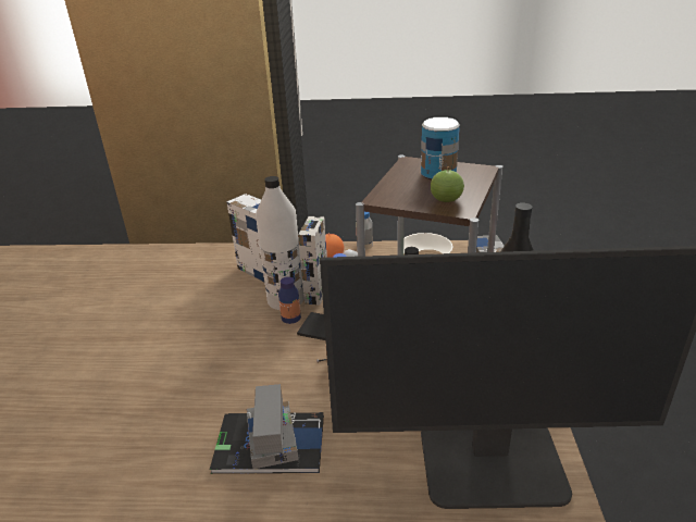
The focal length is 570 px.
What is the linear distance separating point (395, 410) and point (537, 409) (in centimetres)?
21.7

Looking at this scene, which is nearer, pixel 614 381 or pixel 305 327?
pixel 614 381

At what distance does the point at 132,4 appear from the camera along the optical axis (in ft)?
7.886

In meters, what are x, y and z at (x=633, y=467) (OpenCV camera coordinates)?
(0.917, 0.662, 1.837)

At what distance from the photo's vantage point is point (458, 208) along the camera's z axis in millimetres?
1054

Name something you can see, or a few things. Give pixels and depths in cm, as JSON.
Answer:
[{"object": "monitor", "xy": [505, 357], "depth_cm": 82.0}, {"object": "can", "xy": [438, 146], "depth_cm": 112.5}, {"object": "bottle", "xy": [289, 301], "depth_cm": 125.8}]

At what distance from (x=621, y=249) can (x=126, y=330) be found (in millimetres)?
1033

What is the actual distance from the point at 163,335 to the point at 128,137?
1738 mm

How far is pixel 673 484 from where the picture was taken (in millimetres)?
1776

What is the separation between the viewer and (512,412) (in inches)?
34.51

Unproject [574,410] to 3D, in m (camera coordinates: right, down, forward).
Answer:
(0.346, 0.228, 0.873)

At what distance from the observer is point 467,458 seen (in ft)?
3.085

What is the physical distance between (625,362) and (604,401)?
78 mm

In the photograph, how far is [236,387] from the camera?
111.9 cm

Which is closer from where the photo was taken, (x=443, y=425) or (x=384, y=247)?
(x=443, y=425)

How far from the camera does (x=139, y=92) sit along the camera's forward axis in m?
2.595

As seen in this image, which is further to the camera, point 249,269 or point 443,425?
point 249,269

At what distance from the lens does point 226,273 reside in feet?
4.871
